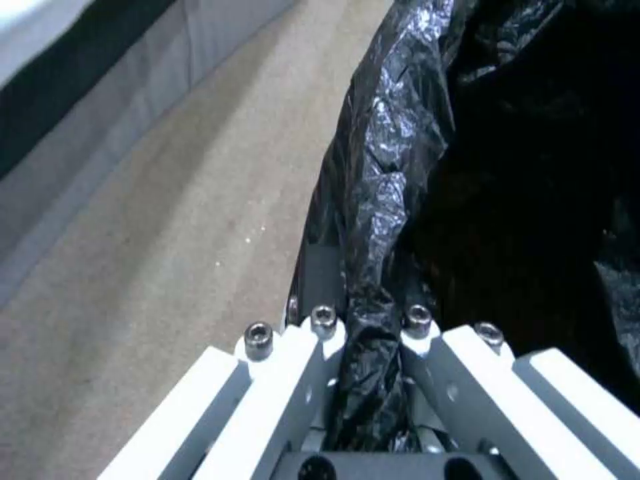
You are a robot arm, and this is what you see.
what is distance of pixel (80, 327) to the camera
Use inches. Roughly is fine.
17 inches
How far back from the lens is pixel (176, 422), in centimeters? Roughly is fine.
6 centimeters
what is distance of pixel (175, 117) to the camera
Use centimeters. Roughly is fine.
63 centimeters
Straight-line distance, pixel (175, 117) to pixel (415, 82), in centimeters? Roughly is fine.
61 centimeters
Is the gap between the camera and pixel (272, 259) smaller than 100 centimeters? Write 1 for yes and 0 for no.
1
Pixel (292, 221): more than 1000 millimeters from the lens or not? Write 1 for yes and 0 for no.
0
